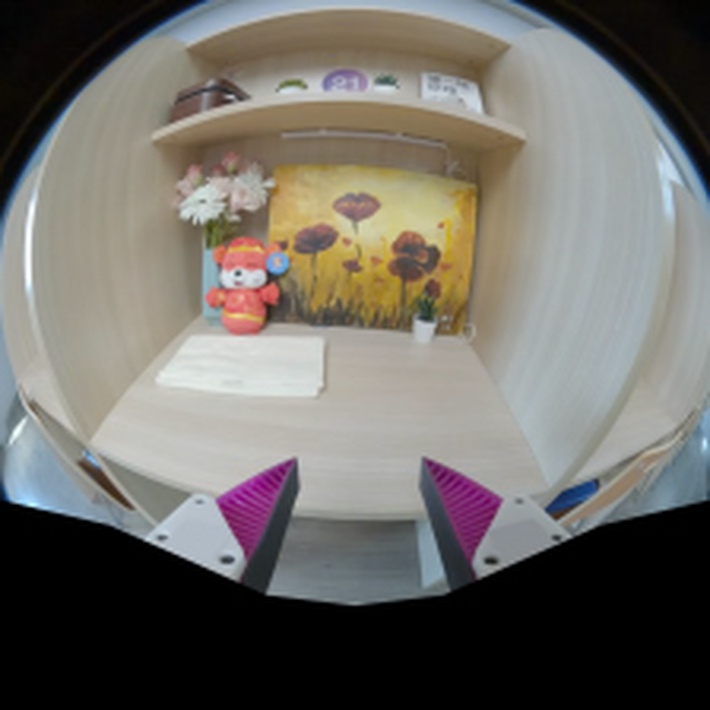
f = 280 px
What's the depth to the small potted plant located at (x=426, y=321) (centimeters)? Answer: 61.9 centimeters from the camera.
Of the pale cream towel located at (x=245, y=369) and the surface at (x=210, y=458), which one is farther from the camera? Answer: I think the pale cream towel located at (x=245, y=369).
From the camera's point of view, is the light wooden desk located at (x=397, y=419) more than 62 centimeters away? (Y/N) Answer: N
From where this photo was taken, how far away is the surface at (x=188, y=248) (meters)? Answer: Estimated at 0.591 meters.
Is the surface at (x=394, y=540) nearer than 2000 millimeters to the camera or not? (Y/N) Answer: Y
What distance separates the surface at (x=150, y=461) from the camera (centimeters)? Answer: Roughly 29.2 centimeters from the viewpoint.
